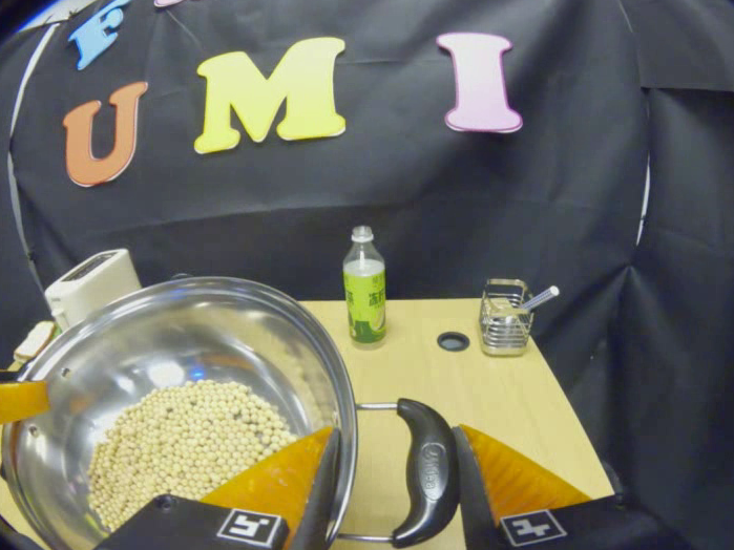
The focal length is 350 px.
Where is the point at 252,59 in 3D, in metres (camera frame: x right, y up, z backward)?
(-0.275, 0.576, -0.605)

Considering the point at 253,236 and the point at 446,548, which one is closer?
the point at 446,548

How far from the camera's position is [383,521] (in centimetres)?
25.5

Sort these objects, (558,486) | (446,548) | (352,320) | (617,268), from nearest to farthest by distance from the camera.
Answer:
(558,486)
(446,548)
(352,320)
(617,268)

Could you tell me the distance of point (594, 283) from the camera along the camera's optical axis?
759 mm

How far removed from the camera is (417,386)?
0.452 meters

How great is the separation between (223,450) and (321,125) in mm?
702

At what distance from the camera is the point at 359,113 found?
25.86 inches

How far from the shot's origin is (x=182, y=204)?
725 mm

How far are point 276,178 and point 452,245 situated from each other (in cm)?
43.2

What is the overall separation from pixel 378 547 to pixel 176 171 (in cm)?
88.5

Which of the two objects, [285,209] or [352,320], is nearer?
[352,320]

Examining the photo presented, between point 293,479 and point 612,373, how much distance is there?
3.431ft

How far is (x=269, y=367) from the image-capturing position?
0.226 metres

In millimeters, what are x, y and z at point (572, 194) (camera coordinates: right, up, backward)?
(478, 226, -673)

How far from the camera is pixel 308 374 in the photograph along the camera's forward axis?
0.197 meters

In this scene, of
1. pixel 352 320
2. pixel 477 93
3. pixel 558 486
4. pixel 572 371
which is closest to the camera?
pixel 558 486

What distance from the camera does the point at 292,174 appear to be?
2.330ft

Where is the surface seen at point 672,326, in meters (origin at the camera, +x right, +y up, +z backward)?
(0.726, -0.122, -0.553)

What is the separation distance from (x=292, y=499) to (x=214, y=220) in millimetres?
776

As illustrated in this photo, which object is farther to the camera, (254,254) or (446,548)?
(254,254)

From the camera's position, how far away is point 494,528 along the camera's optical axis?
0.060 meters

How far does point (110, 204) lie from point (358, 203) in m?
0.666
